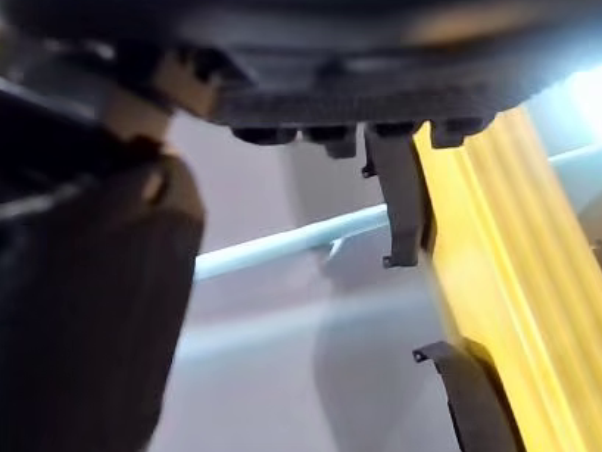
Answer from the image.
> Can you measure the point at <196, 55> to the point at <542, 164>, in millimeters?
It comes to 212 millimeters.
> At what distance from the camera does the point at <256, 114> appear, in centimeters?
7.3 centimeters.
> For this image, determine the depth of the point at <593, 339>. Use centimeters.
I'd estimate 19.2 centimeters.
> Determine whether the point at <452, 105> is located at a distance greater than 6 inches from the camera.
No.
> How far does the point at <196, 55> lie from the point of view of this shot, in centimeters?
Its depth is about 5.4 centimeters.
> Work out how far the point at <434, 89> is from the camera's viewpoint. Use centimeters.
Estimated at 6.4 centimeters.
